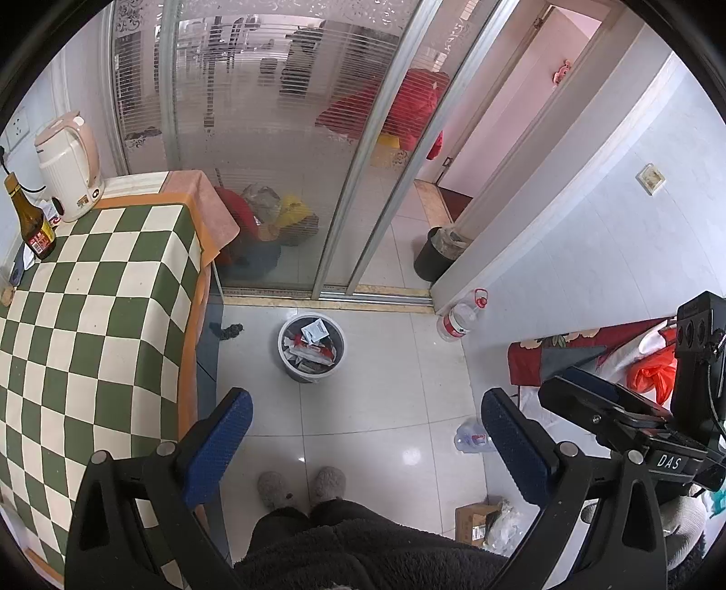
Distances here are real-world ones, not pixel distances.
Operator: From the spot at pixel [370, 340], how far is the spot at pixel [331, 423]?
Robot: roughly 1.5 feet
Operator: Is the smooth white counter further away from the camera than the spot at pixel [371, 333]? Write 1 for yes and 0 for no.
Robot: This image doesn't seem to have a smooth white counter in it.
Operator: how far is the spot at pixel [244, 302] from the spot at pixel [580, 307] in real life
Robot: roughly 4.7 feet
Operator: Where in the image can you see the small dark scrap?
Robot: [231, 330]
Operator: Is there a white trash bucket in this image? Write 1 for yes and 0 for no.
Robot: 1
Operator: The black bin located at [433, 253] is how far from the camera?
Robot: roughly 4.8 feet
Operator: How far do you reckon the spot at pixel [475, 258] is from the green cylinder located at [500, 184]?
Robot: There isn't a green cylinder in this view.
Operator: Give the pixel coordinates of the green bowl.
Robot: I can't spot any green bowl.
